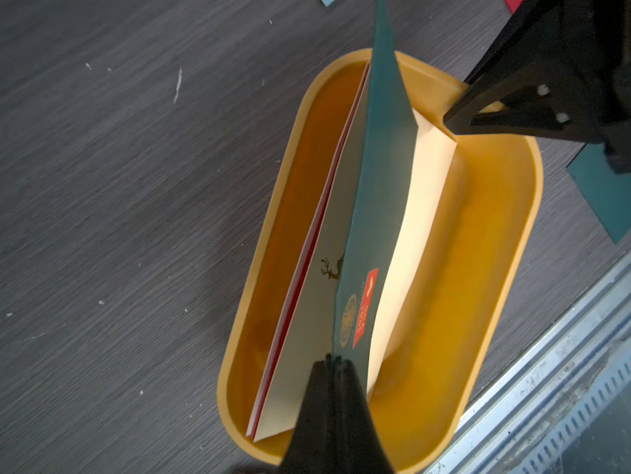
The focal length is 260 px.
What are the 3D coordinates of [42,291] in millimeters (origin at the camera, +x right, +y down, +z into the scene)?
(-191, 36, 196)

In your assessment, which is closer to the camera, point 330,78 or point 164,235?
point 330,78

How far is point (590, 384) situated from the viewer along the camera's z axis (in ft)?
0.939

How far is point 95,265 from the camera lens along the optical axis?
19.9 centimetres

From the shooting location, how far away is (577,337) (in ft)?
0.914

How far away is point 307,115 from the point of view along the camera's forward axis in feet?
0.457

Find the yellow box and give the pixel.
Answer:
(476, 266)

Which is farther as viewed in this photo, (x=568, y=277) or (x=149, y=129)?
(x=568, y=277)

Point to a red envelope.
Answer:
(310, 245)

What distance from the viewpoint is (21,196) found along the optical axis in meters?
0.187

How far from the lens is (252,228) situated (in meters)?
0.213

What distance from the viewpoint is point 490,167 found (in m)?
0.193

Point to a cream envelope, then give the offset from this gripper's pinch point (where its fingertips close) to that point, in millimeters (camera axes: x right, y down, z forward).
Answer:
[430, 172], offset (83, -93, 99)

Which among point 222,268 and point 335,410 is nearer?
point 335,410

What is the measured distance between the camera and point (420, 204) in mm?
200

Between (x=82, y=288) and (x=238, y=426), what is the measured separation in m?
0.149

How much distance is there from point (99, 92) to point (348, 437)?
243mm

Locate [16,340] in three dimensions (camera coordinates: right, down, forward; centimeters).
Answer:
(-20.9, 6.7, 19.7)

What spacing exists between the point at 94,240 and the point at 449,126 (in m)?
0.256

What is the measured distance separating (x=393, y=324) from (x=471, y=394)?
133 millimetres
